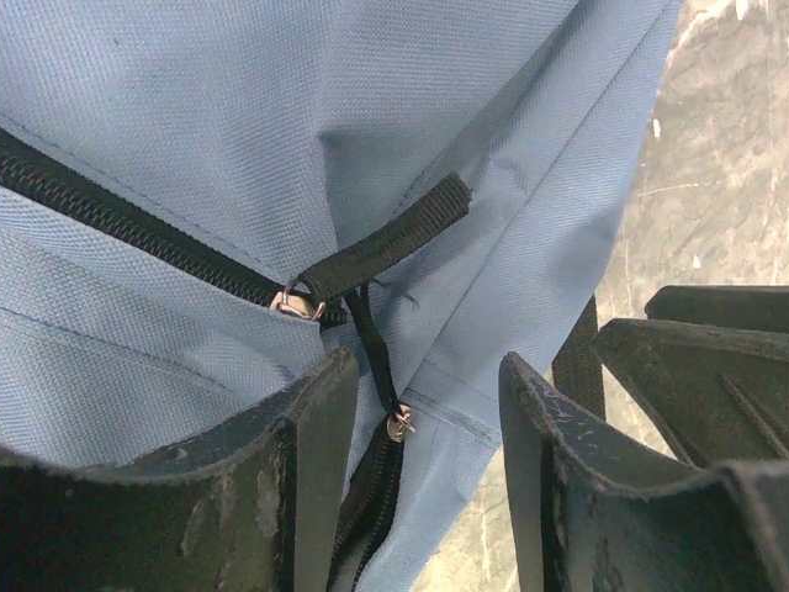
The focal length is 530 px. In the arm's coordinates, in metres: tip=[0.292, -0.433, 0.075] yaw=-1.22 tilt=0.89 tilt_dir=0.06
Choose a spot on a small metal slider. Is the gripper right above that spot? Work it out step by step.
Small metal slider: at (400, 424)
Where the gripper would land: (407, 350)
Gap right in the picture ~ -0.003 m
Gap up in the picture ~ -0.022 m
Picture right, in the arm's axes = (cos(yaw), sin(yaw)) = (cos(-1.22), sin(-1.22)) = (0.344, -0.939)
Picture up, in the arm's axes = (-sin(yaw), cos(yaw)) = (0.939, 0.344)
Move = gap right * picture right + gap up * picture up = -0.003 * (0.344, -0.939) + (-0.022) * (0.939, 0.344) = (-0.022, -0.005) m
Target = tip + move = (0.292, -0.433) + (-0.022, -0.005) = (0.270, -0.438) m
Distance to move = sqrt((-0.022)**2 + (-0.005)**2) = 0.023 m
Lined up (within 0.02 m)? 0.023 >= 0.02, so no
